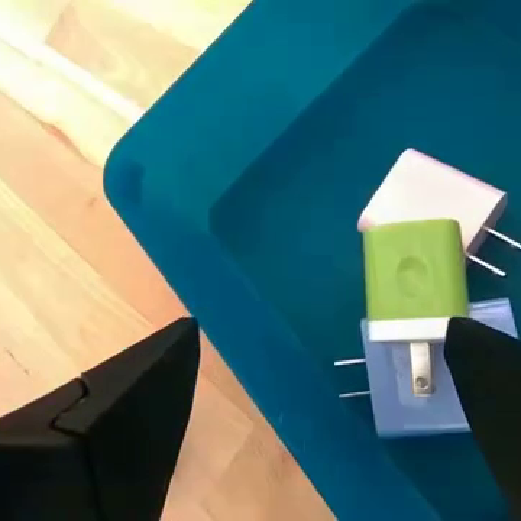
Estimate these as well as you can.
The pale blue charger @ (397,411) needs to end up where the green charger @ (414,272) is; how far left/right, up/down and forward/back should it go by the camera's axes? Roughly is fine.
Right 0 inches, then up 2 inches, then back 1 inch
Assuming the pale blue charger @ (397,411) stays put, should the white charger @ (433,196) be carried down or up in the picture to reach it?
Down
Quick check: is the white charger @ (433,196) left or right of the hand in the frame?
Right
